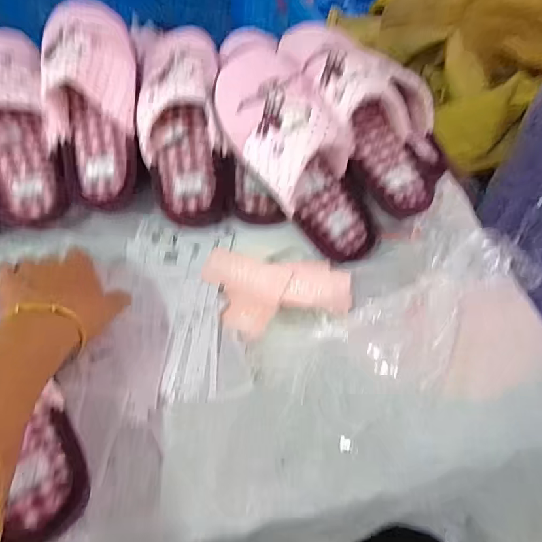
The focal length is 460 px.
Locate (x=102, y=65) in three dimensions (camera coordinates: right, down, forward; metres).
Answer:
(-0.191, -0.232, 0.512)

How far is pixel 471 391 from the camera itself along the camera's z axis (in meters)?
0.43

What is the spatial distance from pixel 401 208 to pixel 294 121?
0.528 ft

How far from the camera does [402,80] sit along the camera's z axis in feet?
2.06

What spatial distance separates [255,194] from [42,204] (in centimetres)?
24.4

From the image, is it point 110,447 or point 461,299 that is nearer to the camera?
point 110,447

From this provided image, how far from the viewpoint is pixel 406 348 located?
1.394 feet

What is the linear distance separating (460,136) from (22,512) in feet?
3.74

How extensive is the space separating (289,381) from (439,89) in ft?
3.19

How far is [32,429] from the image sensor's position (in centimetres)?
37.6

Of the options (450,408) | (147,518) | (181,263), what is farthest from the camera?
(181,263)

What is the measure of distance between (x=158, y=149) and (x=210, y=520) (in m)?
0.40

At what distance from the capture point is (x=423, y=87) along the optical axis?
2.068 ft

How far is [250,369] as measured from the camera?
1.454 feet

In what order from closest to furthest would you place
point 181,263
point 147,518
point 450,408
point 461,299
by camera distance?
point 147,518 → point 450,408 → point 461,299 → point 181,263

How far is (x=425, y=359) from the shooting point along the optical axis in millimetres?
426

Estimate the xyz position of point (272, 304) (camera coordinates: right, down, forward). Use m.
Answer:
(0.002, 0.035, 0.482)

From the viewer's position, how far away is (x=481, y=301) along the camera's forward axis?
468 mm

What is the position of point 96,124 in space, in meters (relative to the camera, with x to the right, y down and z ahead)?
(-0.207, -0.174, 0.539)

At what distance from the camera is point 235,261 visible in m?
0.52

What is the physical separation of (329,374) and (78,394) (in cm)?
23.1

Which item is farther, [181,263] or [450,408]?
[181,263]

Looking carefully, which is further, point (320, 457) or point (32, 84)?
point (32, 84)
